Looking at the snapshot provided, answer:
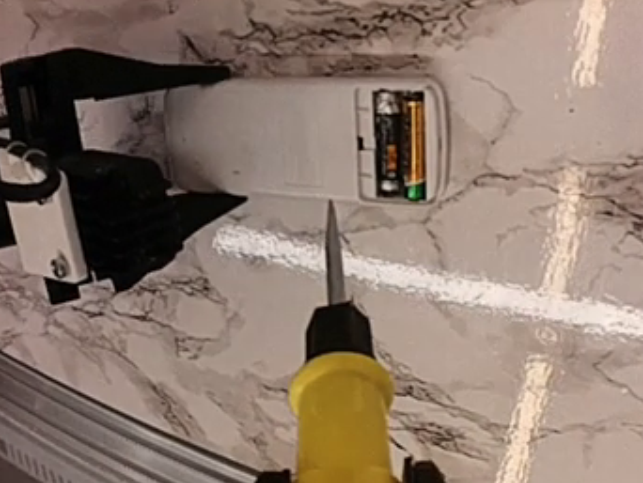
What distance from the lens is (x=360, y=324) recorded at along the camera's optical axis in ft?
0.41

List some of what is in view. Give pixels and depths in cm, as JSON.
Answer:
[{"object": "screwdriver", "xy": [341, 425], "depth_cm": 9.9}]

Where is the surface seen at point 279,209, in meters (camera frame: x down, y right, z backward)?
(-0.015, -0.020, -0.313)

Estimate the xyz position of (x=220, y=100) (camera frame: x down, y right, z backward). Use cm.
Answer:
(-6.4, -4.6, -28.8)

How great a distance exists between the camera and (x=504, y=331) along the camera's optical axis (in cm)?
28.0

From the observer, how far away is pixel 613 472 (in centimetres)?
27.8

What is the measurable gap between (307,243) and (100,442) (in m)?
0.26

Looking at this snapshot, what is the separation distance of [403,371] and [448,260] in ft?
0.21

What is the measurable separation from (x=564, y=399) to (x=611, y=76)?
0.14m

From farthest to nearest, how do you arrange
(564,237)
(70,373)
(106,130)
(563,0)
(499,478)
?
(70,373), (106,130), (499,478), (564,237), (563,0)

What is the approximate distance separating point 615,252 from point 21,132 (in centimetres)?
24.2

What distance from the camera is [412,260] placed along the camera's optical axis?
11.40 inches

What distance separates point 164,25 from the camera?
30.9 cm

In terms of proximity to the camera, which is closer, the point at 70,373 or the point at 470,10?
the point at 470,10

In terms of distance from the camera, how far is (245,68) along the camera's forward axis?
29.6 cm

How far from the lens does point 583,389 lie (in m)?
0.27

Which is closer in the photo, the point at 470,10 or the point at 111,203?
the point at 111,203

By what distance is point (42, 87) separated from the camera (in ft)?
0.76
